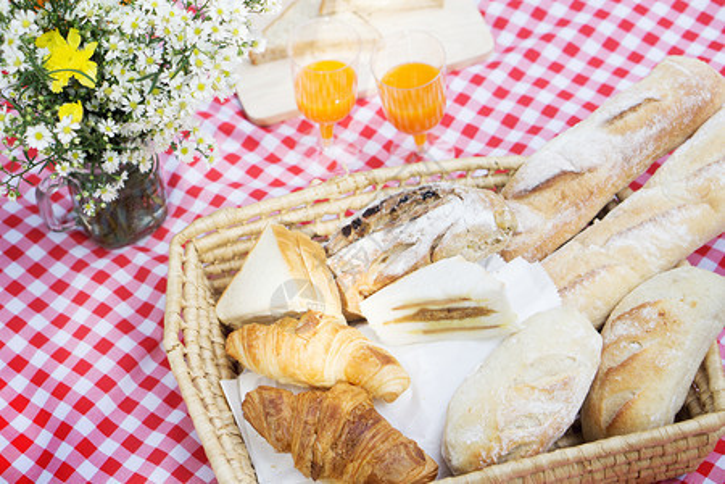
the croissant @ (318, 355) length (inches) ... 5.9
the glass vase real-world length (inches) ... 4.7
the glass vase depth (inches) ... 47.6
